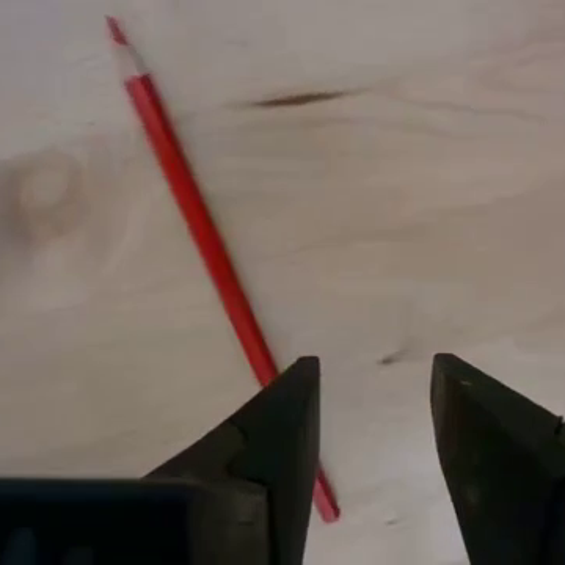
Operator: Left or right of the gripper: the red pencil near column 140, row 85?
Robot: left
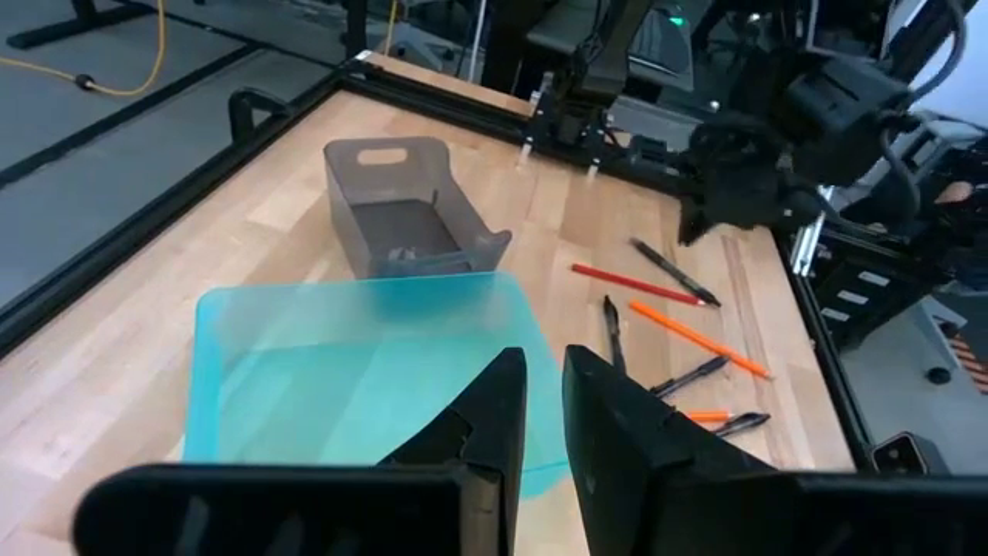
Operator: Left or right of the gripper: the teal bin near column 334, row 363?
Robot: left
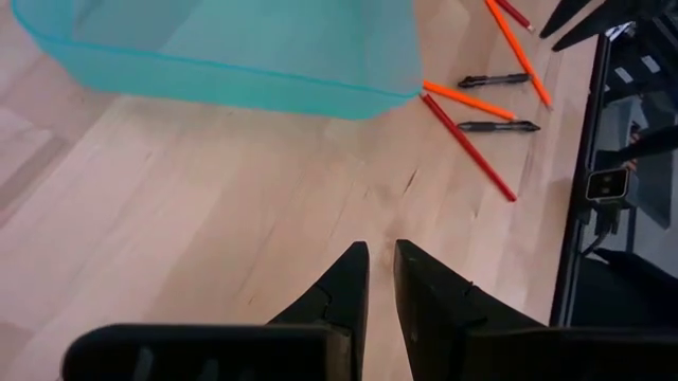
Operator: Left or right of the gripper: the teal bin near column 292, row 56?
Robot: left
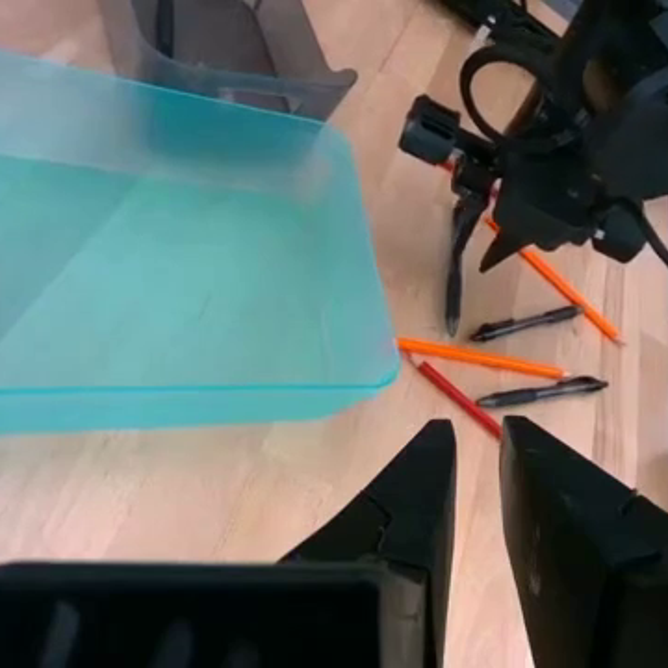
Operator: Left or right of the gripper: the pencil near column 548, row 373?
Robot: right
